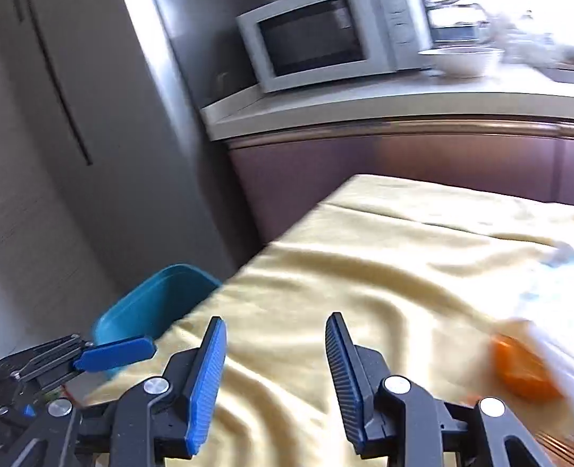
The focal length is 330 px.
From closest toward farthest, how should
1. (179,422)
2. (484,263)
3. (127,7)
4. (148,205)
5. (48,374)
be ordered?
1. (179,422)
2. (48,374)
3. (484,263)
4. (127,7)
5. (148,205)

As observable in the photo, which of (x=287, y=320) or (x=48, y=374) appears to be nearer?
(x=48, y=374)

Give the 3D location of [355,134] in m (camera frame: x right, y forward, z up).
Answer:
(0.133, 0.604, 0.191)

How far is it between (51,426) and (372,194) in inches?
16.05

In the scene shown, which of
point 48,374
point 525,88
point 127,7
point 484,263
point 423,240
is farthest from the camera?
point 127,7

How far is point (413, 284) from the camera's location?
26.2cm

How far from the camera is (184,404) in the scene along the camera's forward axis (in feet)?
0.231

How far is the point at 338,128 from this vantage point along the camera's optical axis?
612mm

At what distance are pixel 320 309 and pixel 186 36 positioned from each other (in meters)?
0.742

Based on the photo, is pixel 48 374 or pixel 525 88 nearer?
pixel 48 374

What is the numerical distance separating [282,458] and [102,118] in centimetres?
93.5

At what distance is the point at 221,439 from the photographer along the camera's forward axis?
7.58 inches

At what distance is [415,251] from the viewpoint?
0.986ft

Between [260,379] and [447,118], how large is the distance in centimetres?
51.6

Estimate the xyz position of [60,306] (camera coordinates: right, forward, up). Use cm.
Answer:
(-107.2, 125.0, -33.9)

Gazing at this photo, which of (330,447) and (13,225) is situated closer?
(330,447)

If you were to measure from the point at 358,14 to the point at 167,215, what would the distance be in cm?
73.4

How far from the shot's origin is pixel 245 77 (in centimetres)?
88.7

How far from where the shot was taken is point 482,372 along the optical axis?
17.9cm

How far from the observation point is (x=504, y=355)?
0.163 meters

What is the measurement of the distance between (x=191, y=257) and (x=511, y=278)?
87.8 cm

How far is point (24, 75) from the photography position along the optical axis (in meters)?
0.843

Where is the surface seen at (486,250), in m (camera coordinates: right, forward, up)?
(0.190, 0.270, -0.015)
